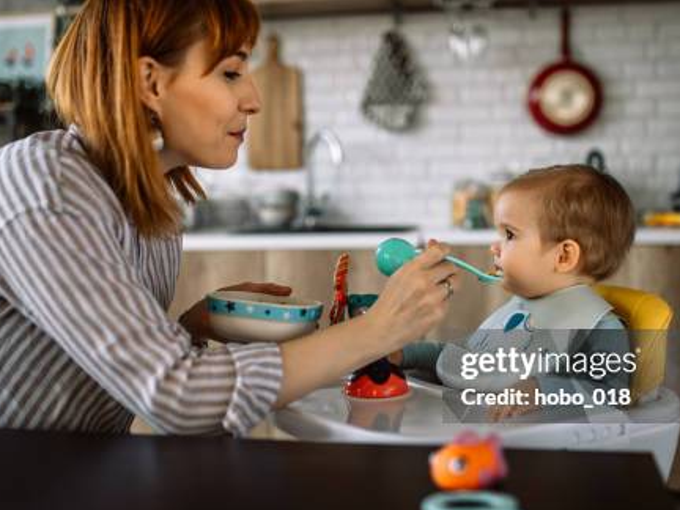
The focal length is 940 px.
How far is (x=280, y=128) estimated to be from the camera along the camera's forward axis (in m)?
4.57

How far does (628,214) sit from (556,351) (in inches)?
14.9

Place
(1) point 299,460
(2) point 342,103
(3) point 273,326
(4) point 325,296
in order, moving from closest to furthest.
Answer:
1. (1) point 299,460
2. (3) point 273,326
3. (4) point 325,296
4. (2) point 342,103

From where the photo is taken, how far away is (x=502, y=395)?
1671 mm

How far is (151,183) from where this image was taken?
1.49 metres

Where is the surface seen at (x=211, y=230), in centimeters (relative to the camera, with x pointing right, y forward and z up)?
(-60, 444, 11)

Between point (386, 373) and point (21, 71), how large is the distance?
12.4ft

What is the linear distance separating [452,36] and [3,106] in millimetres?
2144

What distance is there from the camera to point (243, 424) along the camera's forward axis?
130 cm

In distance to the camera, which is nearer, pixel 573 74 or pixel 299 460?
pixel 299 460

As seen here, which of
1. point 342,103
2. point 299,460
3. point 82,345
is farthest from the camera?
point 342,103

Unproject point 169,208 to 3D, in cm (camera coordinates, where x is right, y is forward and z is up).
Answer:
(-28, 154, 8)

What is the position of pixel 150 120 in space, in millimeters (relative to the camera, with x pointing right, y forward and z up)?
(-321, 1607, 228)

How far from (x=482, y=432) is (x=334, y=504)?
405 mm

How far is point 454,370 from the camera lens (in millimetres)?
1797

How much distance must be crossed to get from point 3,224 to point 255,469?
54cm

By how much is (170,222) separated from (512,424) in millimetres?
635

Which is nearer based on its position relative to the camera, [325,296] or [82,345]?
[82,345]

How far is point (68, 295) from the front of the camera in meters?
1.29

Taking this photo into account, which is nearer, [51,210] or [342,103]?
[51,210]

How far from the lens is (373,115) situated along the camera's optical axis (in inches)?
177

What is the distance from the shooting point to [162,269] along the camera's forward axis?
1741 mm

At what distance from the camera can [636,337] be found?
5.98ft
